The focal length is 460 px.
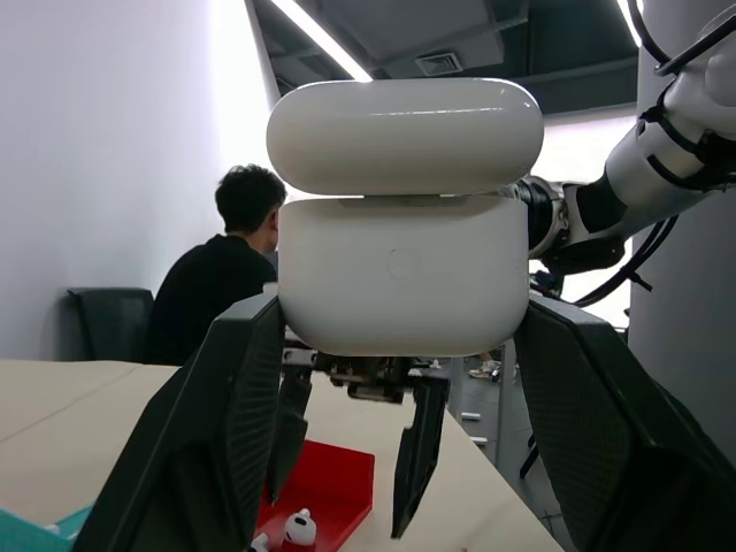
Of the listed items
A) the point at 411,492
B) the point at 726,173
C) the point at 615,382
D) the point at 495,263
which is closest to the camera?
the point at 615,382

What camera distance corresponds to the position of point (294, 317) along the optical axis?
0.09 metres

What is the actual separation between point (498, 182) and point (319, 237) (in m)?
0.04

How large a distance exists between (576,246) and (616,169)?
62 mm

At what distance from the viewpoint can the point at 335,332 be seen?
8.9 centimetres

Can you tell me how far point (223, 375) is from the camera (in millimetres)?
66

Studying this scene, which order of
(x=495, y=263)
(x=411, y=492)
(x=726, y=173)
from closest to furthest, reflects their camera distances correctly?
(x=495, y=263) < (x=411, y=492) < (x=726, y=173)

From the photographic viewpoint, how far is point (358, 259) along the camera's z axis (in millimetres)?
88

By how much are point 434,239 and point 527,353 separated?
0.03 m

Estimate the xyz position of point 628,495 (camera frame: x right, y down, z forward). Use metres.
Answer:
(0.036, 0.029, 0.060)

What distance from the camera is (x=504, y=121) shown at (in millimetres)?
75

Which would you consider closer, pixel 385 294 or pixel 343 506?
pixel 385 294

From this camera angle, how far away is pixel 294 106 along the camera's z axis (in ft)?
0.26

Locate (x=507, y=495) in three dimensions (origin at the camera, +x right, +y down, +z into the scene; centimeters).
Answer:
(11.7, 17.6, 36.8)

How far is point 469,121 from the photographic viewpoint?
0.07m

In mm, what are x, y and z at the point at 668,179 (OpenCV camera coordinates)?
(195, -64, 286)

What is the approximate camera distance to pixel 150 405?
0.215 ft

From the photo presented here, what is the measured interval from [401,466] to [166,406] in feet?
0.50

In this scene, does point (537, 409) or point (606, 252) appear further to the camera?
point (606, 252)

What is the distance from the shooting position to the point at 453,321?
0.09m

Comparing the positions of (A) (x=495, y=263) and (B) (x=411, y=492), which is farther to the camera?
(B) (x=411, y=492)

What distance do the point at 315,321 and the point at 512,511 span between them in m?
0.33

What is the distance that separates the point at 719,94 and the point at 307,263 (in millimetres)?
277
